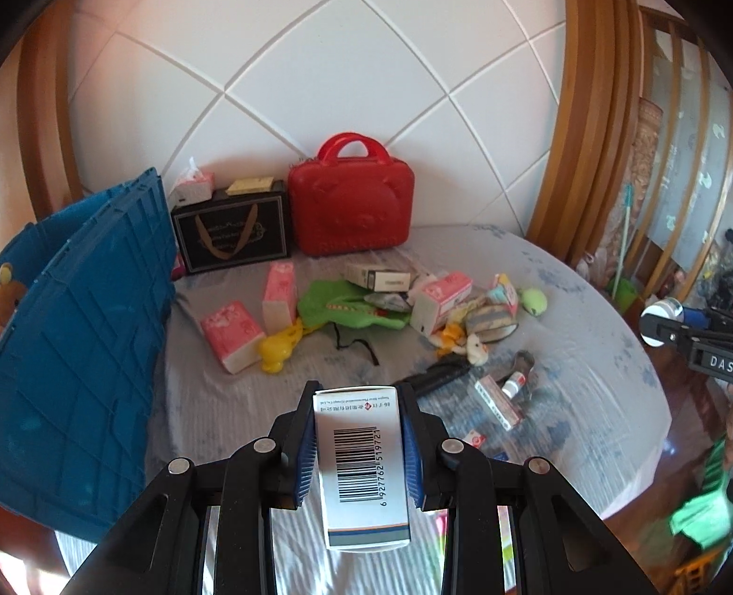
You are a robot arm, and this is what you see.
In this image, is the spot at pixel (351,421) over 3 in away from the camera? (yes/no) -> yes
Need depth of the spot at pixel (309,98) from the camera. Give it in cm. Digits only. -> 58.7
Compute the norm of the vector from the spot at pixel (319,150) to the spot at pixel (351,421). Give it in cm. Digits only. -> 67.7
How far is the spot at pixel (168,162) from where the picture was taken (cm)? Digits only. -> 55.5
